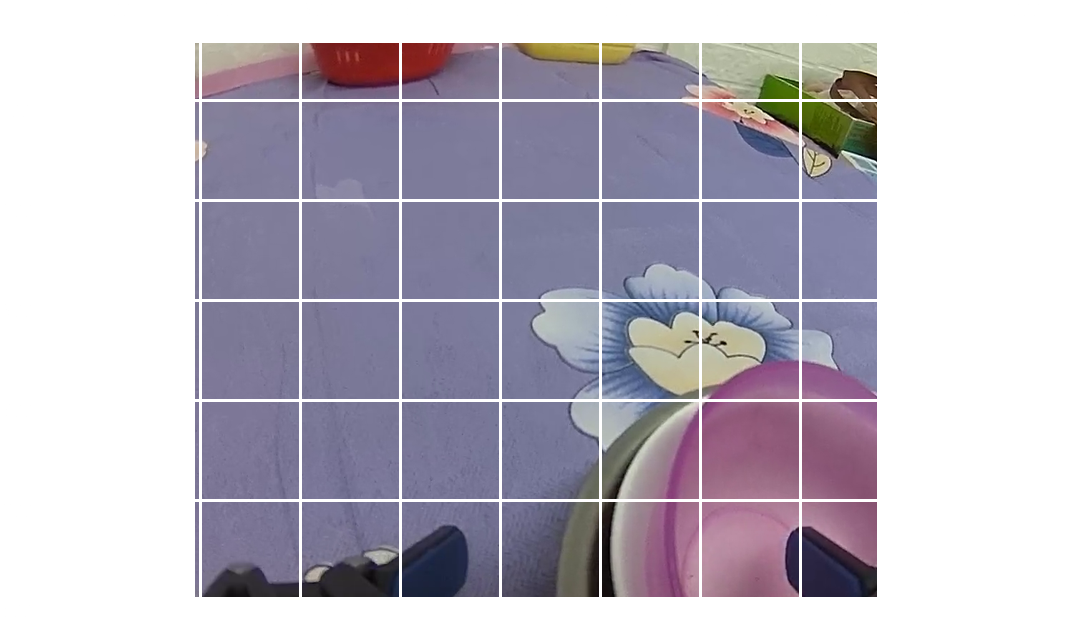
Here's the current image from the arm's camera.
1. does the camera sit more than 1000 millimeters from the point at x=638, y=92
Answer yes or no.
no
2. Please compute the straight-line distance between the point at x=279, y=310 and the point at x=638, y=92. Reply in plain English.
My estimate is 426 millimeters.
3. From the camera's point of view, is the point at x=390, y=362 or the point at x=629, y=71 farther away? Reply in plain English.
The point at x=629, y=71 is deeper.
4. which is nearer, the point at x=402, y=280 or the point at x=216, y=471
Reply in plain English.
The point at x=216, y=471, by the look of it.
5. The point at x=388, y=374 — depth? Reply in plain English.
About 202 millimeters.
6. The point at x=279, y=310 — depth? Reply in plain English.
226 millimeters from the camera.
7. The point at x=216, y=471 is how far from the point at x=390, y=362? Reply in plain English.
About 82 millimeters, straight-line.
